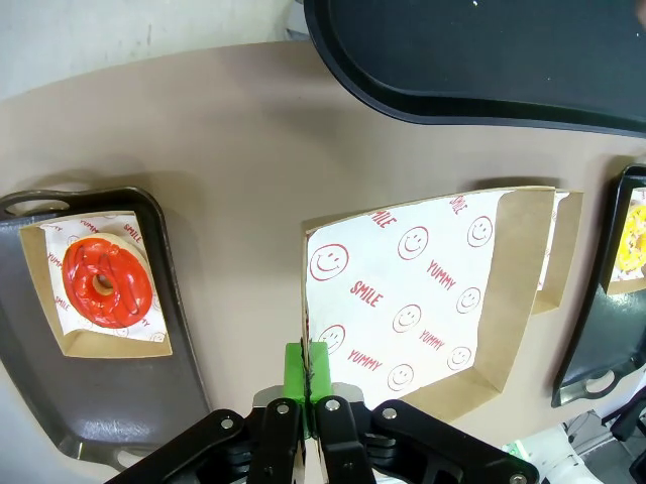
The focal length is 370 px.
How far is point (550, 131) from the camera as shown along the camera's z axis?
314mm

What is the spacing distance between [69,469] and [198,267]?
1.659 ft

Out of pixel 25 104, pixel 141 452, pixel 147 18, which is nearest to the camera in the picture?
pixel 25 104

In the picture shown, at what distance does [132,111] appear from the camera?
26.6cm

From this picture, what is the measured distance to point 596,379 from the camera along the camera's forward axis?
0.49 metres

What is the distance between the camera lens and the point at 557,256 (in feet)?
1.18

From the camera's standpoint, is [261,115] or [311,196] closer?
[261,115]

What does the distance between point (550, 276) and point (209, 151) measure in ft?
1.28

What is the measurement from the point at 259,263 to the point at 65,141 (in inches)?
8.65

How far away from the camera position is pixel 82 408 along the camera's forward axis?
0.38 meters

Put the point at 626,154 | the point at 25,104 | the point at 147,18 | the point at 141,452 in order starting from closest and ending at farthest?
the point at 25,104 → the point at 626,154 → the point at 141,452 → the point at 147,18

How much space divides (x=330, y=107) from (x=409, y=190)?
10.2cm

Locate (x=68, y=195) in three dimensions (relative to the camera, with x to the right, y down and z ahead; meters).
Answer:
(-0.218, -0.044, 0.258)

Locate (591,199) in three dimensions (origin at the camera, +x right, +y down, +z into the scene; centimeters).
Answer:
(32.1, -5.7, 35.0)

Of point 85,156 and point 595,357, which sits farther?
point 595,357

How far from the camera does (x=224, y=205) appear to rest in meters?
0.31

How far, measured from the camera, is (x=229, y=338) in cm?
36.1

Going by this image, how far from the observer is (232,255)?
32.7 centimetres

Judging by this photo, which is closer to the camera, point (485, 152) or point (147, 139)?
point (147, 139)

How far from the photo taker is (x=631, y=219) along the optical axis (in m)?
0.33

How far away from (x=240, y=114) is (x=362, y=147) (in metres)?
0.11

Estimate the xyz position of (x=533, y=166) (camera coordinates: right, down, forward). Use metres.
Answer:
(0.217, -0.082, 0.327)

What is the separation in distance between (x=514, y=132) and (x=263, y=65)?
0.791 feet
